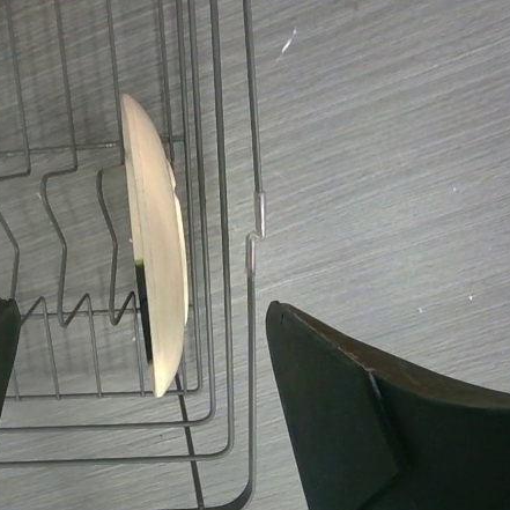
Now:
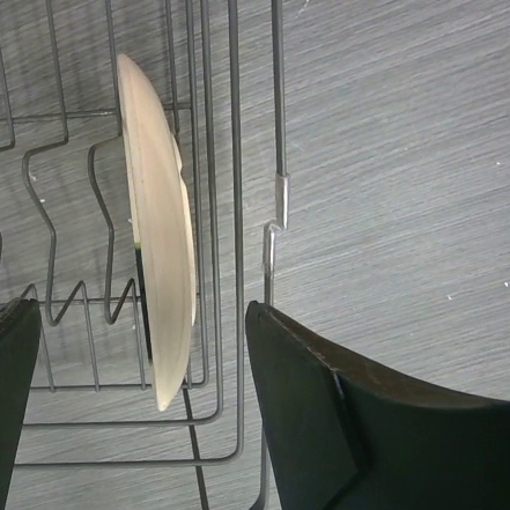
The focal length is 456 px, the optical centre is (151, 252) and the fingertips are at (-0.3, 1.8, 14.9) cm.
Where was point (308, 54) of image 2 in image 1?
[284, 96]
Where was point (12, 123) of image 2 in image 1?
[28, 153]
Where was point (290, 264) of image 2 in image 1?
[275, 279]
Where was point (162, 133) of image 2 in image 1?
[159, 159]
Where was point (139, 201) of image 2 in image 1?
[139, 216]
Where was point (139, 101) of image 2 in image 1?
[140, 130]
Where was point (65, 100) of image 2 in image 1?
[75, 133]
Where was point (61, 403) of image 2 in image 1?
[66, 409]
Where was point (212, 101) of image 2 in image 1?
[202, 135]
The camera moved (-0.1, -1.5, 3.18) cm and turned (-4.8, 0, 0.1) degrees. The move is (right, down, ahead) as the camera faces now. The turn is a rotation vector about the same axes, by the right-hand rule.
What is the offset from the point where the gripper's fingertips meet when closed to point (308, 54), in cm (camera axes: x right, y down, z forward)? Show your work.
Match in image 1: (284, 96)
Lens distortion: small
Corrected for the turn = (284, 96) rotated by (4.8, 0, -0.1) degrees = (288, 52)
Parallax in x = 288 - 308 = -20 px
Pixels from centre = 288 - 151 = 137 px
Depth = (focal length * move right - pixels from centre * move ahead) / parallax = (456 * (-0.1) - 137 * 3.18) / (-20) = (-45.6 - 435.66) / (-20) = -481.26 / (-20) = 24.1 cm
Right of the camera = (x - centre x) * depth / focal length = (308 - 151) * 24.1 / 456 = 8.3 cm
Down from the camera = (y - centre y) * depth / focal length = (54 - 252) * 24.1 / 456 = -10.5 cm
Offset = (right, down, depth) - fingertips = (8.3, -10.5, 24.1) - (-0.3, 1.8, 14.9) = (8.6, -12.3, 9.2) cm
Would closing now pinch that exact spot? no
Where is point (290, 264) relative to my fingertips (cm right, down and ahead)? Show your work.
Match in image 1: (275, 279)
Lens distortion: small
Corrected for the turn = (275, 279) rotated by (4.8, 0, -0.1) degrees = (275, 241)
Parallax in y = 241 - 264 = -23 px
Pixels from centre = 241 - 252 = -11 px
Depth = (focal length * move down - pixels from centre * move ahead) / parallax = (456 * (-1.5) - (-11) * 3.18) / (-23) = (-684 - (-34.98)) / (-23) = -649.02 / (-23) = 28.2 cm
Right of the camera = (x - centre x) * depth / focal length = (290 - 151) * 28.2 / 456 = 8.6 cm
Down from the camera = (y - centre y) * depth / focal length = (264 - 252) * 28.2 / 456 = 0.7 cm
Offset = (right, down, depth) - fingertips = (8.6, 0.7, 28.2) - (-0.3, 1.8, 14.9) = (8.9, -1.1, 13.3) cm
Would closing now pinch that exact spot? no
